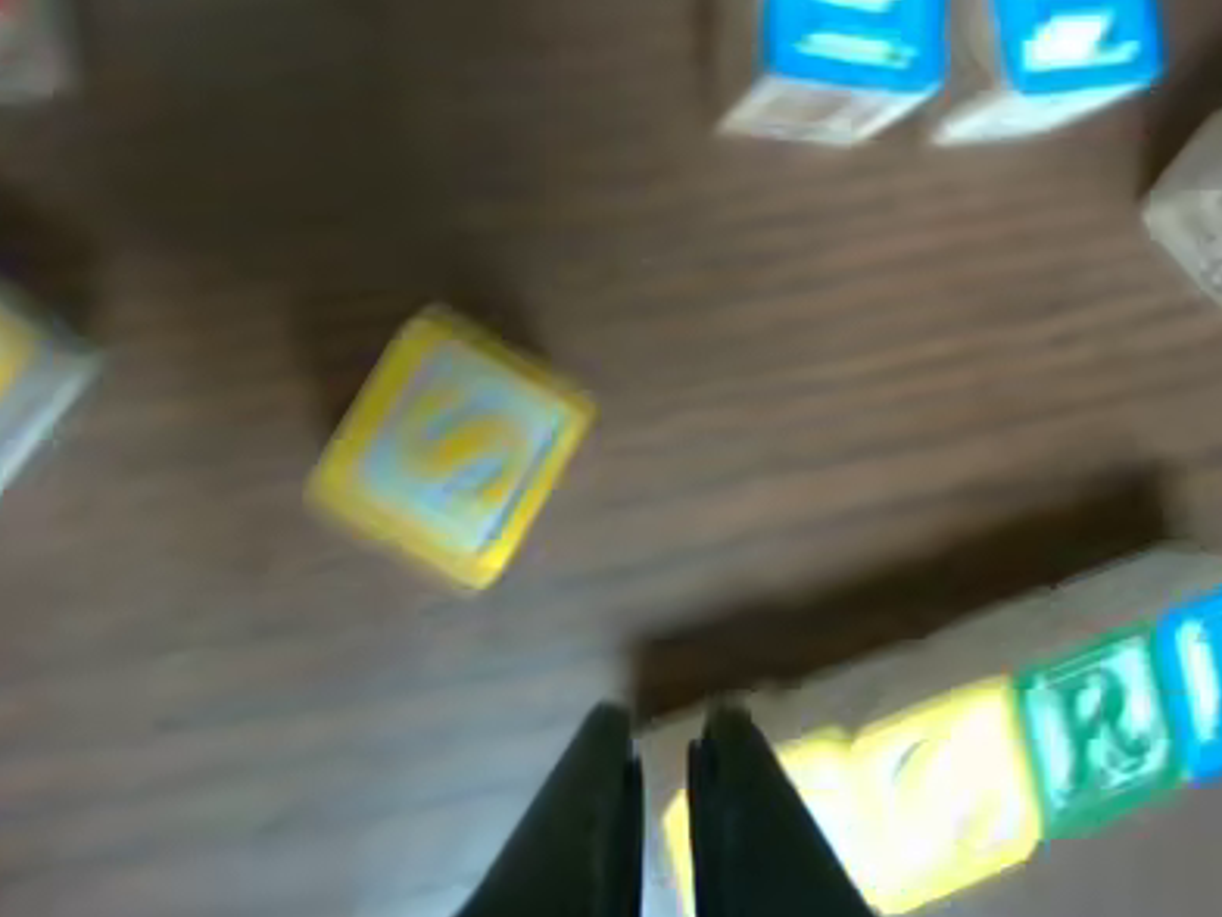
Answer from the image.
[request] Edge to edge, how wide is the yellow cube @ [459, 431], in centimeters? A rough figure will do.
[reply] 3 cm.
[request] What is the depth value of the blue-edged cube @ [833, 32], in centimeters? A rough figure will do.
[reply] 16 cm.
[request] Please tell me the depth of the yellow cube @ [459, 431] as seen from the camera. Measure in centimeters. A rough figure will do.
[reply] 15 cm.
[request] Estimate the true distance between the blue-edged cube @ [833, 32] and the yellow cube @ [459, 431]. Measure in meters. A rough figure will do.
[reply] 0.09 m.
